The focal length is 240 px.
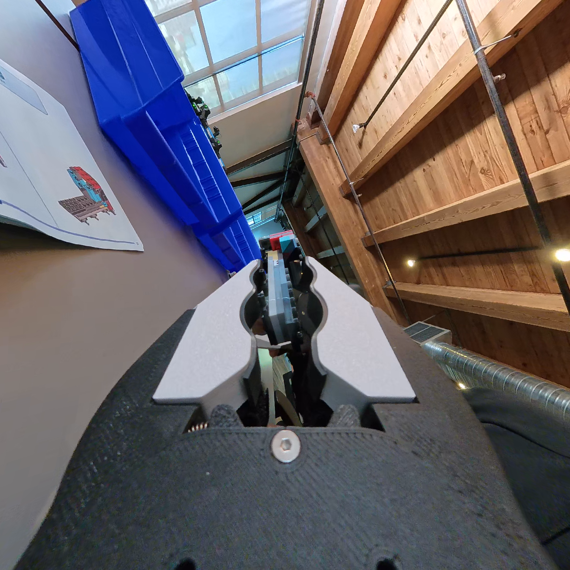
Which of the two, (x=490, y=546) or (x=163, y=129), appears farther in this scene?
(x=163, y=129)

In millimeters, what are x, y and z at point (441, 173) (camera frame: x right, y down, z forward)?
(1984, -1406, 3024)

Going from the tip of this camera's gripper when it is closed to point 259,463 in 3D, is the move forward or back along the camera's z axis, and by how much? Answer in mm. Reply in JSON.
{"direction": "back", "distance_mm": 105}

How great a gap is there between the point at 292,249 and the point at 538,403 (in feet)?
10.089

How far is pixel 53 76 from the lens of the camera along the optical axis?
0.682ft

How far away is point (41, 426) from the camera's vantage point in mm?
83

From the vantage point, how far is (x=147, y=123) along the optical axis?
9.80 inches

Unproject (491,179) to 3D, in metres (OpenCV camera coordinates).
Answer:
(2.167, -1.106, 2.514)

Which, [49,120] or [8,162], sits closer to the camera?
[8,162]

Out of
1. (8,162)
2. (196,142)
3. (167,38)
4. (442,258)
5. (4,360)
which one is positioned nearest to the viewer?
(4,360)

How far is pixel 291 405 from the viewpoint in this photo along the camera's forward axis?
2.170 ft

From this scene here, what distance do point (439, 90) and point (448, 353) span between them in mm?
2869

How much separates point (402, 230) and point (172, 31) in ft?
12.449

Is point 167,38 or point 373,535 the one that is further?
point 167,38

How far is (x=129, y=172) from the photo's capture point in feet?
0.916

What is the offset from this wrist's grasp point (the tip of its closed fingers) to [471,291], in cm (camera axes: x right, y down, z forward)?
(256.9, 10.8, 314.6)

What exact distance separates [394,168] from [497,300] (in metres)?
2.385

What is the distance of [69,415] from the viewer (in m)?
0.093

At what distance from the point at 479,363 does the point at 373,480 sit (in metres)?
3.445

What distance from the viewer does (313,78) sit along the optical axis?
157.26 inches

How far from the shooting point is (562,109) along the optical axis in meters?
1.798

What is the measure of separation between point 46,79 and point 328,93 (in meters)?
5.334

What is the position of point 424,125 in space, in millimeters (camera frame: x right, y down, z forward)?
(1658, -1898, 2845)

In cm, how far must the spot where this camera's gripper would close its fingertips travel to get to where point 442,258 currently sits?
430.0

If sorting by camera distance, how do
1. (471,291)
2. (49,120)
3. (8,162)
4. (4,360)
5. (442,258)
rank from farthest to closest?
(442,258) > (471,291) > (49,120) > (8,162) > (4,360)

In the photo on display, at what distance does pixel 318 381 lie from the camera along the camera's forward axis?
7.3 centimetres

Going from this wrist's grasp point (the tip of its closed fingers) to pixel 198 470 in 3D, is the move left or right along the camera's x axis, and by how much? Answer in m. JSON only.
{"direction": "left", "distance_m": 0.017}
